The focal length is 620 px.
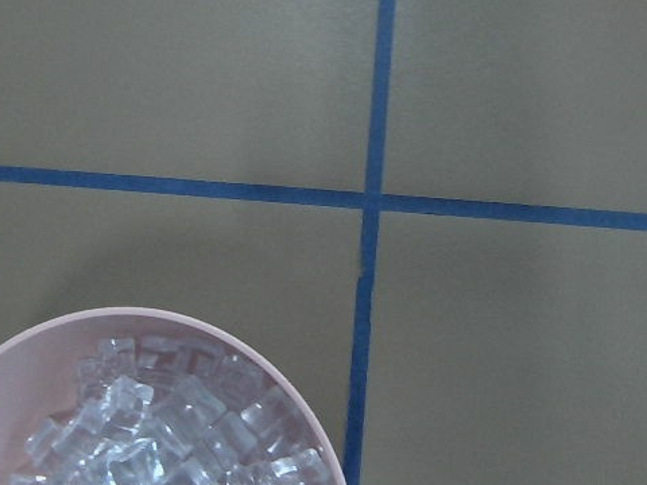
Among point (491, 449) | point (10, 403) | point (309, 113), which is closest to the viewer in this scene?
point (10, 403)

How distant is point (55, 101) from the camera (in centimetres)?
38.8

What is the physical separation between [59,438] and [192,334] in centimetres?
9.0

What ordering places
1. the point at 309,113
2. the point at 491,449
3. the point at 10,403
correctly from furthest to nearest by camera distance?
the point at 309,113
the point at 491,449
the point at 10,403

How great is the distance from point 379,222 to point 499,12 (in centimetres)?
14.9

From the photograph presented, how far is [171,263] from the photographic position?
14.75 inches

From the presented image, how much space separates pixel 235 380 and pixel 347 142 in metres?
0.155

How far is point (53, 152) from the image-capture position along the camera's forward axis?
1.264ft

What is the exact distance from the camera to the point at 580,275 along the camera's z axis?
1.189 ft

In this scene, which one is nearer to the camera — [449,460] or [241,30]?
[449,460]

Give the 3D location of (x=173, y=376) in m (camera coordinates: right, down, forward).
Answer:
(-0.076, 0.068, 0.318)

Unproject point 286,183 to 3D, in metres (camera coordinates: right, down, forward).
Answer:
(-0.022, -0.036, 0.376)

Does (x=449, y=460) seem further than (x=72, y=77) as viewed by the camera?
No

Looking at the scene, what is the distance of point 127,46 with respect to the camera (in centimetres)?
38.9

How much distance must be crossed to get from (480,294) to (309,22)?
0.644ft

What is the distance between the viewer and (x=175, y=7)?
39.0 centimetres

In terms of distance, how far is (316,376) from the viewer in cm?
36.4

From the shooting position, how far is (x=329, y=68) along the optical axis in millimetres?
381

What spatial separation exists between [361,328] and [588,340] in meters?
0.127

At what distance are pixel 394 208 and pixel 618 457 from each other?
0.184 metres

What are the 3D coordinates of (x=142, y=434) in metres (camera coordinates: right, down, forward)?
(-0.089, 0.095, 0.310)

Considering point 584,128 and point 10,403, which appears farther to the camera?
point 584,128

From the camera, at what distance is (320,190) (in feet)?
1.228
